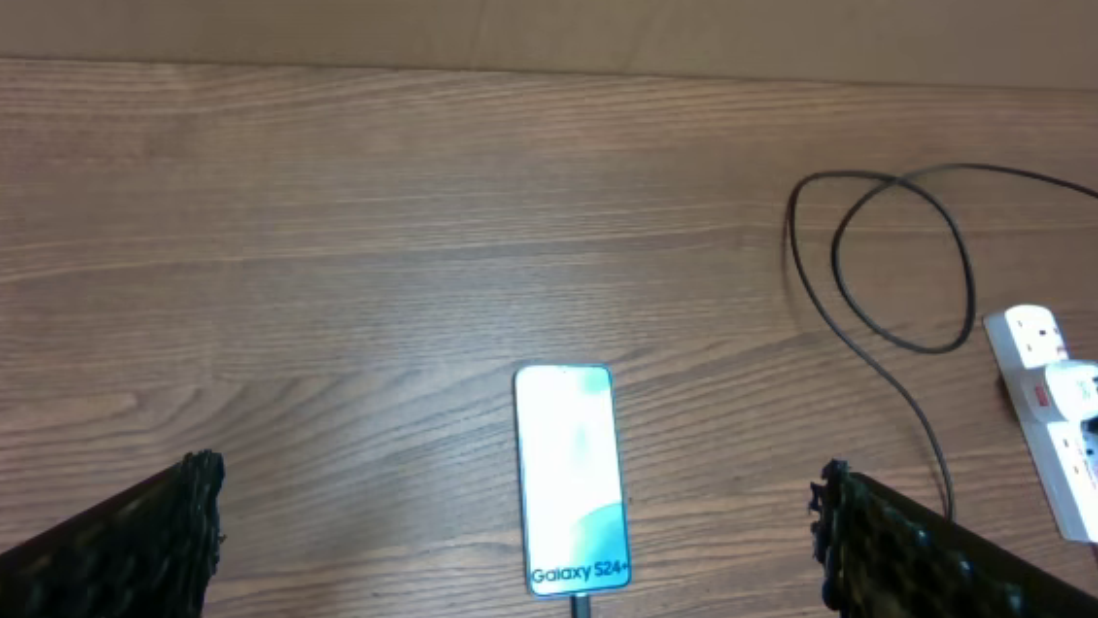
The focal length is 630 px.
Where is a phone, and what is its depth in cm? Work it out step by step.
Pixel: (576, 545)
Endpoints: (521, 482), (620, 475)
Span in pixels = sqrt((620 - 521)^2 + (482 - 475)^2) = 99 px
Physical span: about 7.4 cm
Depth = focal length * physical span / span in pixels = 630 * 7.4 / 99 = 47.1 cm
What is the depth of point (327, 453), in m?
0.431
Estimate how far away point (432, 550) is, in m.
0.428
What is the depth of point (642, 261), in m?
0.535
